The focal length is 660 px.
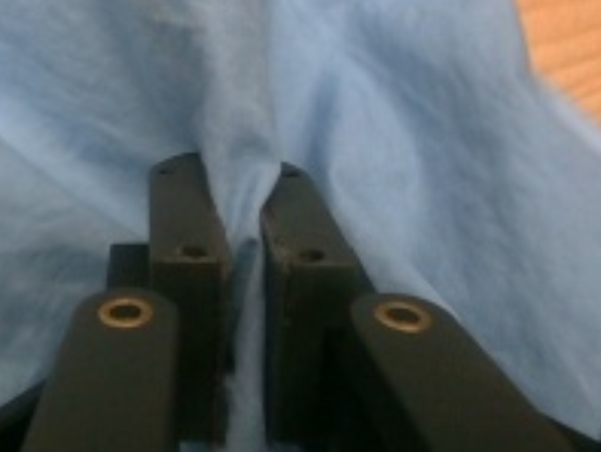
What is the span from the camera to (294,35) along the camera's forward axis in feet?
0.430

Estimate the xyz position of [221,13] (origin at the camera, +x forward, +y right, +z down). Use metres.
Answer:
(0.104, -0.013, -0.034)

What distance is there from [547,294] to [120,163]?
71 mm

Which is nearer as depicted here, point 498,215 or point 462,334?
point 462,334

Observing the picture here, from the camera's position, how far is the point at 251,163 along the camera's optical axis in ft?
0.325

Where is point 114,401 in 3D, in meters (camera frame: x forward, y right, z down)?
(0.059, -0.017, 0.016)

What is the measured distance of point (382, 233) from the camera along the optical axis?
0.382 ft

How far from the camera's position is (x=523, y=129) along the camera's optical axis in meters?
0.126

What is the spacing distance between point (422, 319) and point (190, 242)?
28mm

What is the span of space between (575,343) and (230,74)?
0.065m

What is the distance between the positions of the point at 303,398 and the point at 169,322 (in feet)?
0.073

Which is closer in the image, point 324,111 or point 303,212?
point 303,212

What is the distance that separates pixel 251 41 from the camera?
4.21 inches

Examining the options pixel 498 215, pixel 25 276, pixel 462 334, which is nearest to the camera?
pixel 462 334

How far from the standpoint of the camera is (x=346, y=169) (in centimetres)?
12.1

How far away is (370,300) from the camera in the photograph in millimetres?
80

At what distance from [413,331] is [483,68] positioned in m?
0.072

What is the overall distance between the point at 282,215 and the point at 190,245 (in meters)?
0.016

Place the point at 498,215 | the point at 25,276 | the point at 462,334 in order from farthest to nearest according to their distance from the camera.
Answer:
the point at 498,215 > the point at 25,276 > the point at 462,334

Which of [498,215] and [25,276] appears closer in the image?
[25,276]

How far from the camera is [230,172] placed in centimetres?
9.8

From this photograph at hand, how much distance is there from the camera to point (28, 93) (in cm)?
11.5

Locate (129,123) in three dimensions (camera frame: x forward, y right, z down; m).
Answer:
(0.114, -0.030, -0.018)
